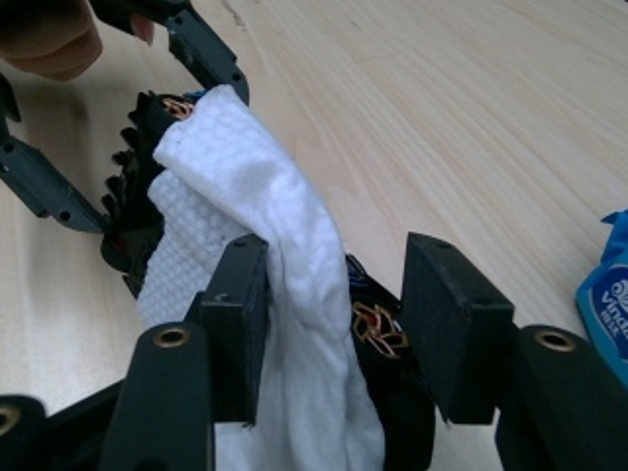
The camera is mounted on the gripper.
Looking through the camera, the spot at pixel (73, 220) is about 0.136 m away.
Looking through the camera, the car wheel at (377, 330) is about 0.094 m away.
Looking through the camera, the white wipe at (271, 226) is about 0.093 m away.
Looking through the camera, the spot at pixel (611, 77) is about 0.304 m away.
